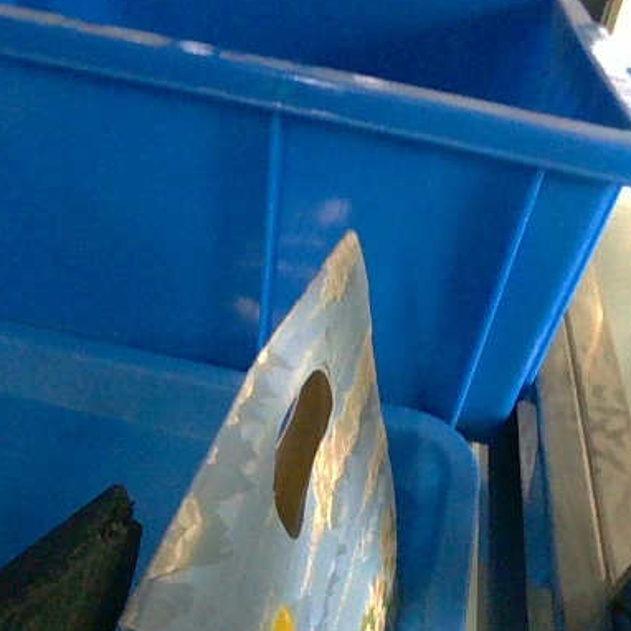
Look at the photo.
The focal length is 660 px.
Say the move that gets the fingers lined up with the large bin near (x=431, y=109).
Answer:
1.6 cm right, 3.0 cm up
